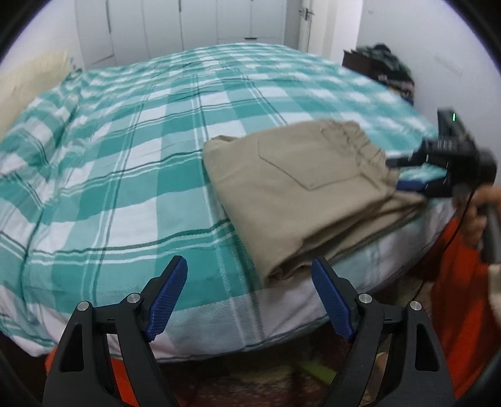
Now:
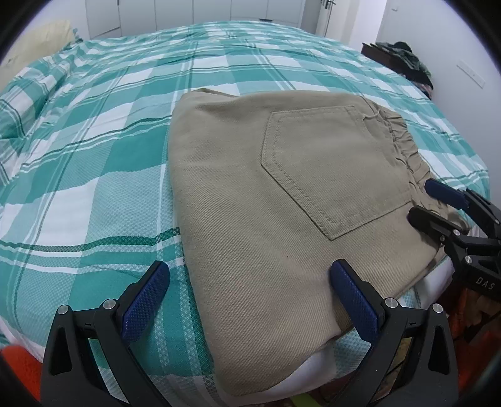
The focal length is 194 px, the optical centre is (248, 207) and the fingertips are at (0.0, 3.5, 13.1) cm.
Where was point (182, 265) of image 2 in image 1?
[231, 236]
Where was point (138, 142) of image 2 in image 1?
[178, 171]
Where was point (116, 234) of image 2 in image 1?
[182, 230]
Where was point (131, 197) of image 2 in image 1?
[186, 207]
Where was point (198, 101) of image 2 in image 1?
[218, 145]
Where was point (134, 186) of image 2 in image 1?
[187, 200]
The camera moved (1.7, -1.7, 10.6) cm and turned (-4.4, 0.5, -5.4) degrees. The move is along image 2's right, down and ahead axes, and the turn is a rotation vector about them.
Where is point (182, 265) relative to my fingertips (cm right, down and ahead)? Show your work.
Same point in image 1: (231, 236)
Lens distortion: too large to triangulate
Estimated depth: about 11.1 cm
Right of the camera: about -4.0 cm
Down from the camera: about 3.6 cm
From the fingertips = (right, down, depth) - fingertips = (-4.0, 3.6, 11.1) - (0.0, 3.5, 13.1) = (-4.0, 0.1, -2.0) cm
Would closing now pinch that exact spot? maybe
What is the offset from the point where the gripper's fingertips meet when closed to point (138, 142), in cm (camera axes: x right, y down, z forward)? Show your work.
Same point in image 1: (178, 171)
Lens distortion: too large to triangulate
Estimated depth: about 18.6 cm
Right of the camera: about -12.5 cm
Down from the camera: about -7.4 cm
From the fingertips = (right, down, depth) - fingertips = (-12.5, -7.4, 18.6) - (0.0, 3.5, 13.1) = (-12.5, -10.9, 5.5) cm
Would closing now pinch that exact spot? no
